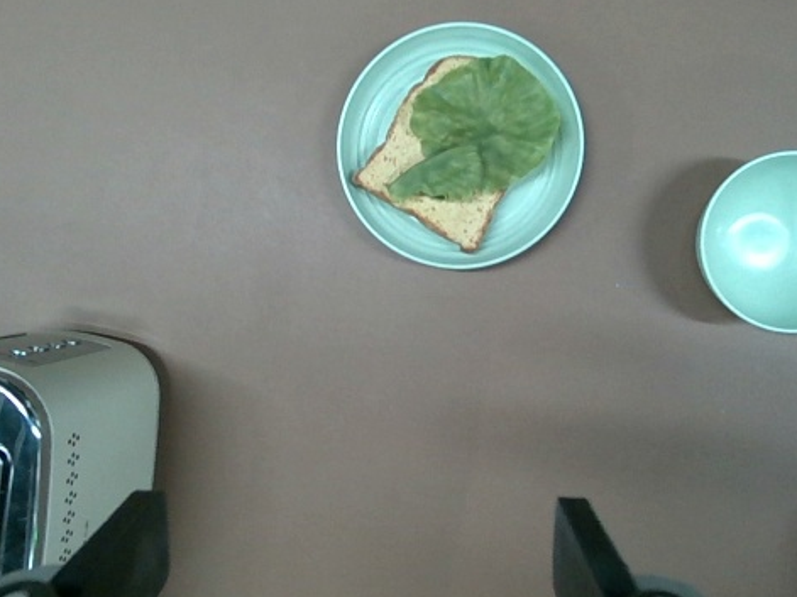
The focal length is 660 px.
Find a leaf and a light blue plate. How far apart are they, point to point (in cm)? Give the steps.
Leaf: pixel (489, 109), depth: about 52.2 cm
Light blue plate: pixel (530, 208), depth: about 53.8 cm
Offset across the image: about 8.5 cm
Depth offset = 53.8 - 52.2 = 1.6 cm
Total distance = sqrt(offset across the image^2 + depth offset^2) = sqrt(8.5^2 + 1.6^2) = 8.6 cm
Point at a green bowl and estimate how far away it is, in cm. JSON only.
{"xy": [794, 234], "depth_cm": 51.7}
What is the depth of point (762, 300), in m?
0.51
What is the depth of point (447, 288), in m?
0.55
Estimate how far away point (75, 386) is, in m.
0.45
